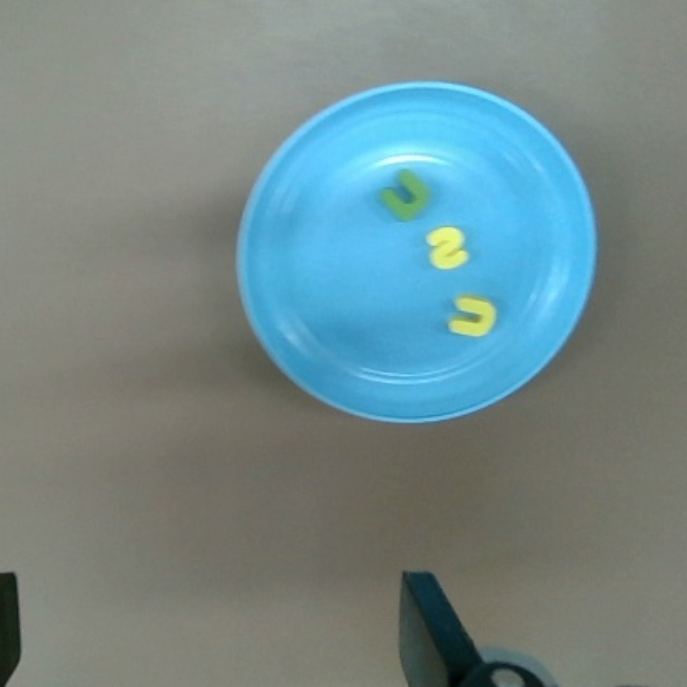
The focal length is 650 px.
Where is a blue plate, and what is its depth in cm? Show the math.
Position in the image: (417, 251)
Endpoints: (238, 252), (594, 252)
Size in the image = 594 − 238 = 356 px
True size ≈ 19.3 cm
Distance = focal length × true size ÷ size in the image = 650 × 19.3 ÷ 356 = 35.2 cm
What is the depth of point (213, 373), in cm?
42.7
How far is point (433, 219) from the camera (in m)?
0.368
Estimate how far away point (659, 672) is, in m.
0.461
